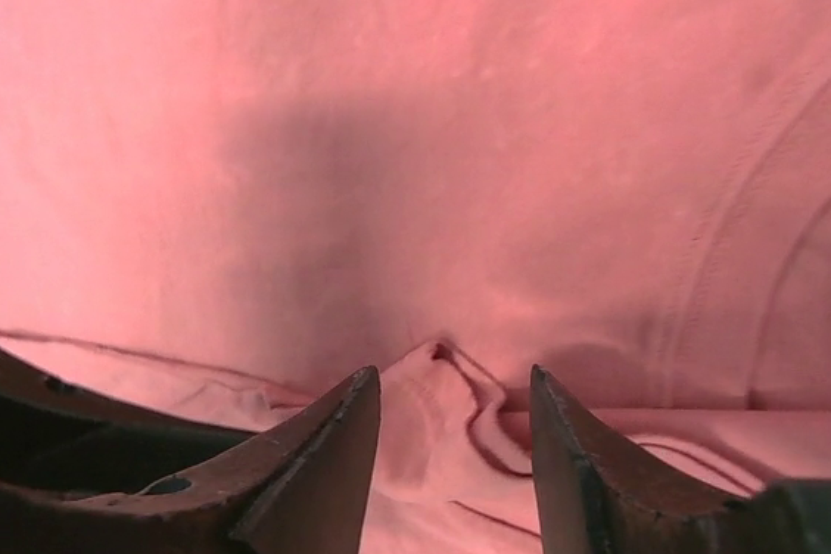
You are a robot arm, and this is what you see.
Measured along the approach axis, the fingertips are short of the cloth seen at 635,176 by 3.9 cm.
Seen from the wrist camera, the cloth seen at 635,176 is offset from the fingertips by 4.6 cm right.
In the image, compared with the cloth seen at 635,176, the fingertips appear lower.
